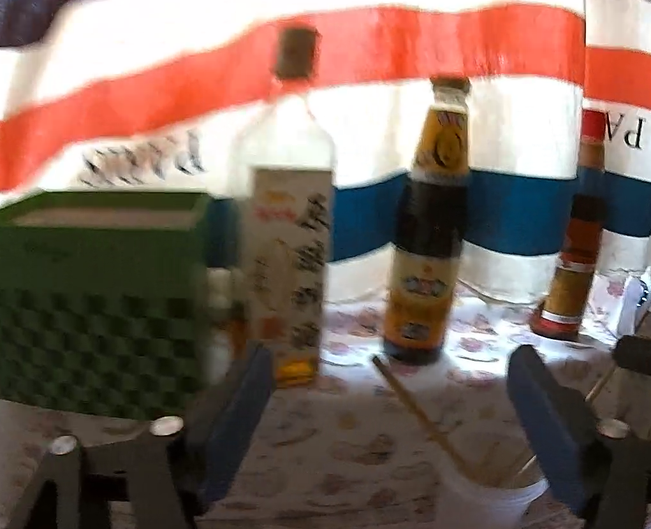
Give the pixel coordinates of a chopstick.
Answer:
(417, 409)

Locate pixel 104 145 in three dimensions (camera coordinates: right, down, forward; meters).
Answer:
(-0.194, -0.097, 0.290)

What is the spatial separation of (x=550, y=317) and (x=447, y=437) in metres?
0.175

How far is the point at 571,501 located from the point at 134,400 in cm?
24.6

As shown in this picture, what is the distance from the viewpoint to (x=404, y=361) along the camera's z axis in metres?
0.332

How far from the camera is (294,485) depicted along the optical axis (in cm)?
29.3

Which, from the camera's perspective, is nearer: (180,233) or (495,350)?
(180,233)

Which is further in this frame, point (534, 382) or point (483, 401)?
point (483, 401)

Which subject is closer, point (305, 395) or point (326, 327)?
point (305, 395)

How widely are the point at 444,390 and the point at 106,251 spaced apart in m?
0.268

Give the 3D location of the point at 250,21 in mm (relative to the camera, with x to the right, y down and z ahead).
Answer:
(-64, -183, 255)

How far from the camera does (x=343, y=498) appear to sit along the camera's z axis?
31.0 cm

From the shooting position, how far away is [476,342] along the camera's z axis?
36.8 cm

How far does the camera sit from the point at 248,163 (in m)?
0.238

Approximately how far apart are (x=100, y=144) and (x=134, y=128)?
0.117 ft

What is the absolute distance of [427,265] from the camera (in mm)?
304

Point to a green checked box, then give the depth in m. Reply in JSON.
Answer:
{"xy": [89, 303], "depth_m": 0.201}

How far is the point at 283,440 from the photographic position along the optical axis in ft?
0.917

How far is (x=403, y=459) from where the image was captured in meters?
0.309
